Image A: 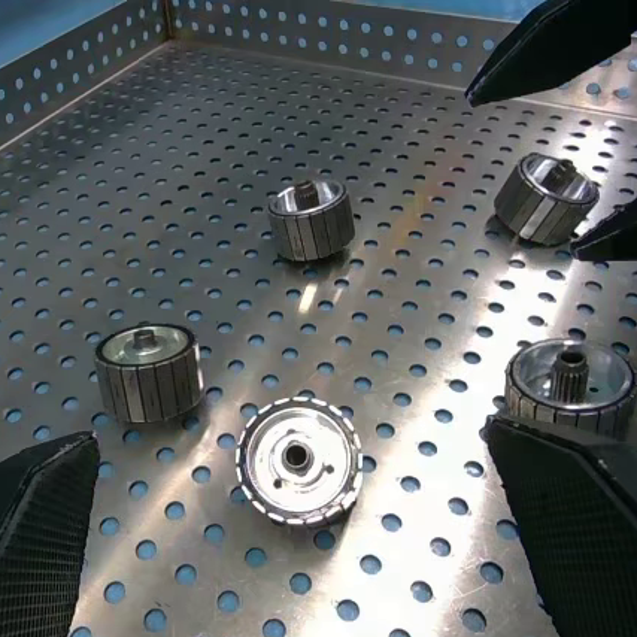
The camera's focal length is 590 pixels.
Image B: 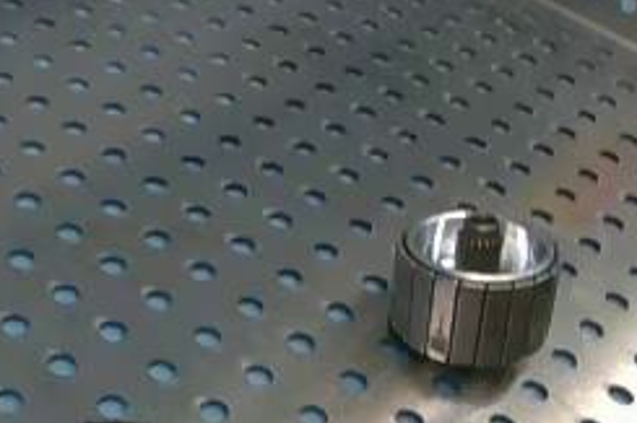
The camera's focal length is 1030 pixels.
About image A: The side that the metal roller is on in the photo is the left.
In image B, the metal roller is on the right.
